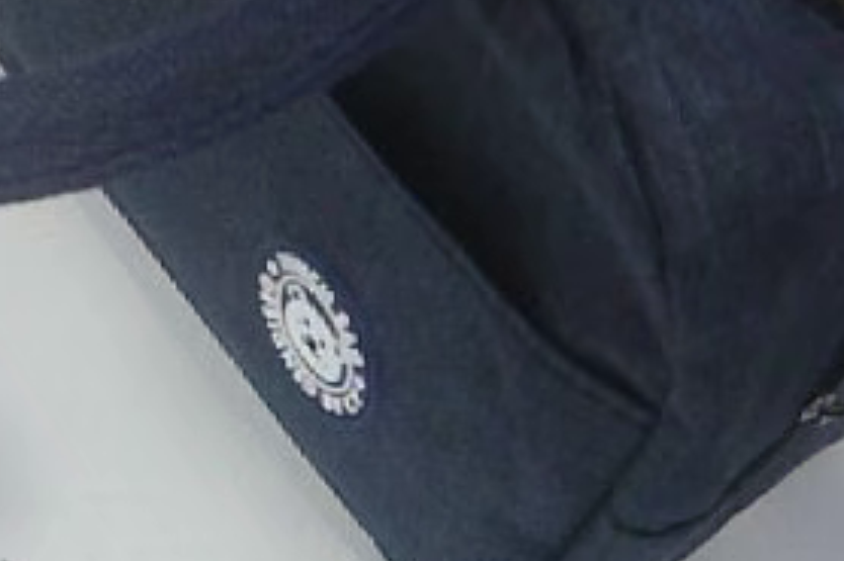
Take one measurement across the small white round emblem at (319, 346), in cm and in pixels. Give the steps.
Physical span: about 3.4 cm
Opposite edges: (274, 256), (354, 416)
Span in pixels = sqrt((354 - 274)^2 + (416 - 256)^2) = 179 px
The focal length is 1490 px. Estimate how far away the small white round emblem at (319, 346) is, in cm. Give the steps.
Depth = focal length * physical span / span in pixels = 1490 * 3.4 / 179 = 28.3 cm
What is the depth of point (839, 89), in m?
0.196
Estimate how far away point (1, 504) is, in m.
0.334
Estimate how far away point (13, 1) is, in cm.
30.8
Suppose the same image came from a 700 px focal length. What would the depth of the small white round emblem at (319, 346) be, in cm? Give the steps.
Depth = focal length * physical span / span in pixels = 700 * 3.4 / 179 = 13.3 cm
